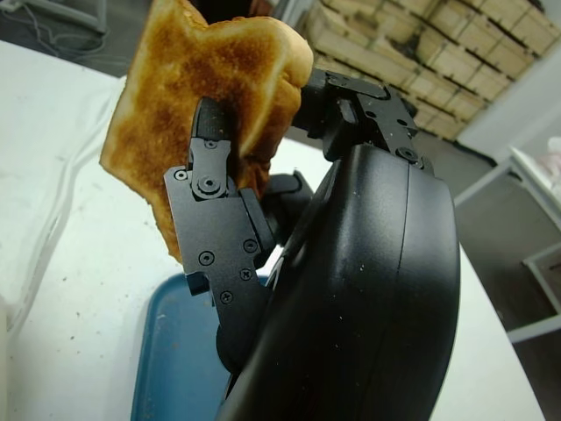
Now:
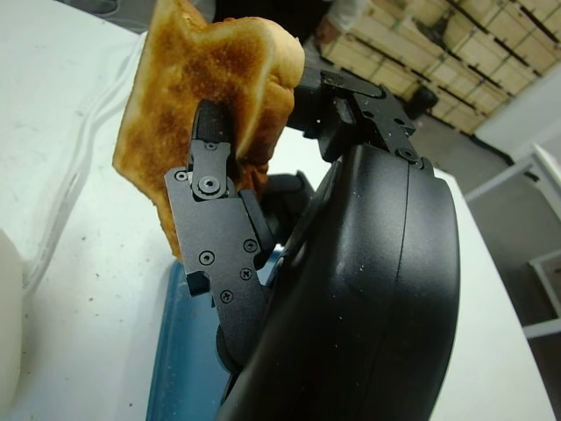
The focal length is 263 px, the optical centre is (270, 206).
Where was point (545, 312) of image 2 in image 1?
[545, 310]
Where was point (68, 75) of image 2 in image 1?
[49, 123]
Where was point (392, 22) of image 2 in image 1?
[366, 41]
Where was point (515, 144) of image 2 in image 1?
[497, 147]
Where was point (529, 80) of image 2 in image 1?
[504, 85]
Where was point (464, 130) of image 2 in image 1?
[446, 137]
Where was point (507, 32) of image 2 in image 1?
[477, 42]
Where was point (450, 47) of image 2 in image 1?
[424, 61]
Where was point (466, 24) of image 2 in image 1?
[437, 37]
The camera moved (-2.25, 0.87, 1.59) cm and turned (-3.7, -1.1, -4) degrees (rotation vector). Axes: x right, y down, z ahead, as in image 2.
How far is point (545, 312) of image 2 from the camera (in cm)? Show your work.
Match in image 1: (545, 310)
Lens distortion: too large to triangulate
Estimated depth ≈ 182.9 cm
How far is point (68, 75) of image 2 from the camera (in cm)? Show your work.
Match in image 1: (49, 123)
Lens distortion: small
With the camera's turn undone = (49, 123) rotated by (3.7, 1.1, 4) degrees = (59, 90)
Disparity in y = 90 − 75 = 15 px
Pixels from centre = 90 − 206 = -116 px
Depth = (focal length × move down − pixels from centre × move ahead) ÷ disparity = (263 × 0.87 − (-116) × 1.59) ÷ 15 = (228.81 − (-184.44)) ÷ 15 = 413.25 ÷ 15 = 27.6 cm
